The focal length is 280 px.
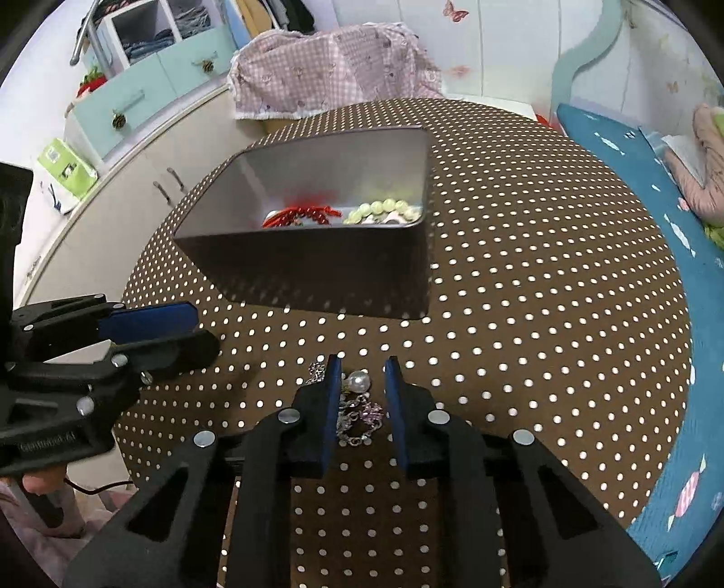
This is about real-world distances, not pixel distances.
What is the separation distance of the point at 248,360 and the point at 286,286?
0.174ft

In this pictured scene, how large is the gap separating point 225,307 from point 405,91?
1.219 metres

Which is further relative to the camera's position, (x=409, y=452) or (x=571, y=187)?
(x=571, y=187)

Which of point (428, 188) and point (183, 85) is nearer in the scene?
point (428, 188)

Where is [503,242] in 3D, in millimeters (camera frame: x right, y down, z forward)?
(95, -35, 168)

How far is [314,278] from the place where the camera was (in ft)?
0.450

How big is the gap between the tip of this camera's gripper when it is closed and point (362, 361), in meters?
0.015

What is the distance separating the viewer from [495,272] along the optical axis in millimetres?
158

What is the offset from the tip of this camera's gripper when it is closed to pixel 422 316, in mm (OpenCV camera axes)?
(33, -25, 21)

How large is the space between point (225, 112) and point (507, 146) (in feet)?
3.367

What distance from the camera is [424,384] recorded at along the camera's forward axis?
13.1 cm

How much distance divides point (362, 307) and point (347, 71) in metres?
0.843

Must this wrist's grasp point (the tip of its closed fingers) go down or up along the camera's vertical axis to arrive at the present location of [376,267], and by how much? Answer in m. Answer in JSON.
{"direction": "up", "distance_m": 0.048}

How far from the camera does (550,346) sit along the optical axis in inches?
4.88

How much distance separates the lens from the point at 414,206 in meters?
0.192

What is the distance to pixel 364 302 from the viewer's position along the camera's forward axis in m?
0.147

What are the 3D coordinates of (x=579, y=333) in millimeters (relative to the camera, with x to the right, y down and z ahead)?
(124, 22, 122)

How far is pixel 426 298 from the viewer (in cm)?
13.9

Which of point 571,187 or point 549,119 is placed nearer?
point 571,187

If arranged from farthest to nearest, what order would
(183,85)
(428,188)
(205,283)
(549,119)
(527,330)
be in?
(549,119)
(183,85)
(205,283)
(527,330)
(428,188)

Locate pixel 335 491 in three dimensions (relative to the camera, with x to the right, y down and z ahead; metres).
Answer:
(-0.012, 0.093, 0.108)

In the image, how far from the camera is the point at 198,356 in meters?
0.106

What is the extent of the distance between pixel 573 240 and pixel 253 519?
226 millimetres

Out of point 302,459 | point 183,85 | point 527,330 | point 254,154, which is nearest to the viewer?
point 302,459

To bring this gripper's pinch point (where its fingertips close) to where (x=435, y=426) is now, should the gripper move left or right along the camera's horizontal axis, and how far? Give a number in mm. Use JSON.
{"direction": "right", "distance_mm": 20}

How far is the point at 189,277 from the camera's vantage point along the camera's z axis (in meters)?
0.214

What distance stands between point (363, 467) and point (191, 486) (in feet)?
0.287
